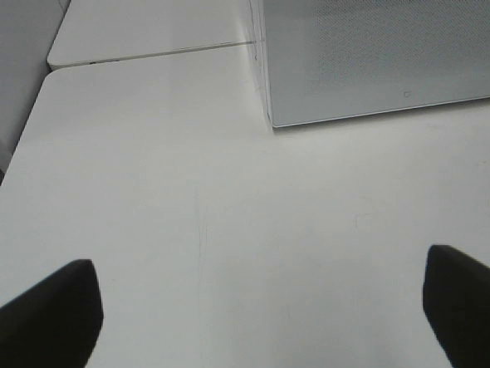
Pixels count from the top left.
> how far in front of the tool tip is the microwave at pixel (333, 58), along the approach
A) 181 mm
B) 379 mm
B
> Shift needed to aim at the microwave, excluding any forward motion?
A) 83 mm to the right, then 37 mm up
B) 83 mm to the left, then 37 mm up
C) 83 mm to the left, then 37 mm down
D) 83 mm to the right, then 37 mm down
A
